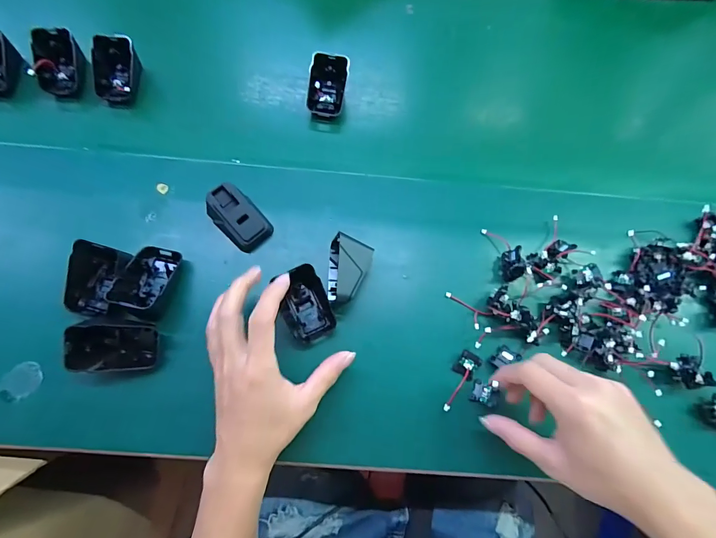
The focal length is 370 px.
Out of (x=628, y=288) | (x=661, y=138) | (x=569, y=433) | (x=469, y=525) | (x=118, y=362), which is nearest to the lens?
(x=569, y=433)

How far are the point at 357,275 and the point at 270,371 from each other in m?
0.12

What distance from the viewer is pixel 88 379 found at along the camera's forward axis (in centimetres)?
34.3

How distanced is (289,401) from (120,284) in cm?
19.3

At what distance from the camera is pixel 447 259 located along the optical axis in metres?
0.40

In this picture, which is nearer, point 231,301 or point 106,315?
point 231,301

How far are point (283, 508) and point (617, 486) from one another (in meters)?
0.34

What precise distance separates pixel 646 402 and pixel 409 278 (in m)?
0.28

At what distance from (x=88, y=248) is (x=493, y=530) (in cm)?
53.0

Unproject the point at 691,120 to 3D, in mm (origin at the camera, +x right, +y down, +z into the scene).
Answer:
(740, -329, 814)

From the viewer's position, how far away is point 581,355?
364 millimetres

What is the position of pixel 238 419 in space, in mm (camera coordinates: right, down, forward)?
(-92, 116, 284)

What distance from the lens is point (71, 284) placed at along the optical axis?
34.4cm

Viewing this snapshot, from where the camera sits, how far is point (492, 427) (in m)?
0.31

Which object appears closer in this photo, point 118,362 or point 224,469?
point 224,469

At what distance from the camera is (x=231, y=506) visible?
11.05 inches

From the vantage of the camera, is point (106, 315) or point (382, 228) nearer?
point (106, 315)

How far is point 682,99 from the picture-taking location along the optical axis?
787mm

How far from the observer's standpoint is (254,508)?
0.29 metres

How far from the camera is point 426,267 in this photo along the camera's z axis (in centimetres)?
39.2

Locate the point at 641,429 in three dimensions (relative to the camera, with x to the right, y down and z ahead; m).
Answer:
(0.199, 0.113, 0.257)

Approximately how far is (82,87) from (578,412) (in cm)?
59.6

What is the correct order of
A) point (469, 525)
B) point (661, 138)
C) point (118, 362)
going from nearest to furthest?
point (118, 362)
point (469, 525)
point (661, 138)
